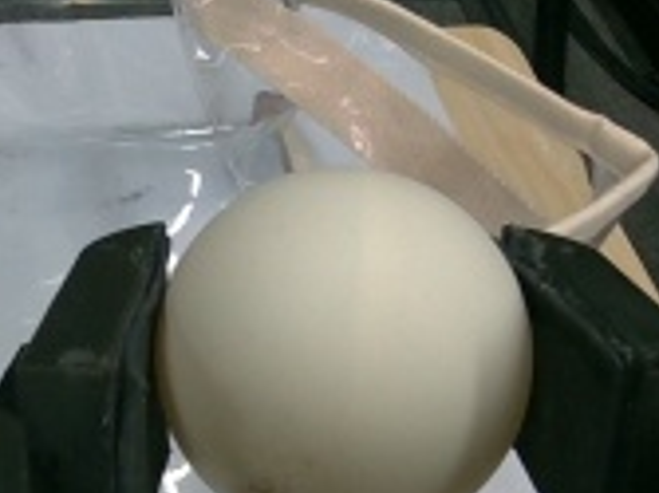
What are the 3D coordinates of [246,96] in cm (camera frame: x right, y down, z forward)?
(-3.8, -6.8, 39.0)

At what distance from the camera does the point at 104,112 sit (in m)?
0.406

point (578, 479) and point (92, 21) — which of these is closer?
point (578, 479)

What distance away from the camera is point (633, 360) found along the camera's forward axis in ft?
0.238

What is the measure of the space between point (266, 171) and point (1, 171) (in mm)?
124

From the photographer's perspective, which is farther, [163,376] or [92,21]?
[92,21]

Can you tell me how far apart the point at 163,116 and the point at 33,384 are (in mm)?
360

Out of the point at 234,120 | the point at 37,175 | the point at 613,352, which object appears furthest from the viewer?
the point at 234,120

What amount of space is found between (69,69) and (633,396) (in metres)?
0.385

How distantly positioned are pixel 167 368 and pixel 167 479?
261 millimetres

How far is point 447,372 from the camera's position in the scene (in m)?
0.082

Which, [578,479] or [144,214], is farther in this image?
[144,214]

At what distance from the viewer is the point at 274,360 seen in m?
0.080

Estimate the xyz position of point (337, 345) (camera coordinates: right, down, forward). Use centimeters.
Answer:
(0.1, 0.9, 8.0)

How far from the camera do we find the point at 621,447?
7.4 centimetres

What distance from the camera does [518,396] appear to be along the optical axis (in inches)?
3.47

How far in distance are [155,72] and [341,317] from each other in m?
0.370

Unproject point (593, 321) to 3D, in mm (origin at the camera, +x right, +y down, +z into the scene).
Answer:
(24, 7, 79)

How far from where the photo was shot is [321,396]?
3.11 inches

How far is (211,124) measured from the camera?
419mm

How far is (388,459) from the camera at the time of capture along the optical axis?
0.080m

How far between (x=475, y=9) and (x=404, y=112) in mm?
1279

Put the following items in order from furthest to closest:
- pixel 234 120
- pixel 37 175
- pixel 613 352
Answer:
pixel 234 120 > pixel 37 175 > pixel 613 352
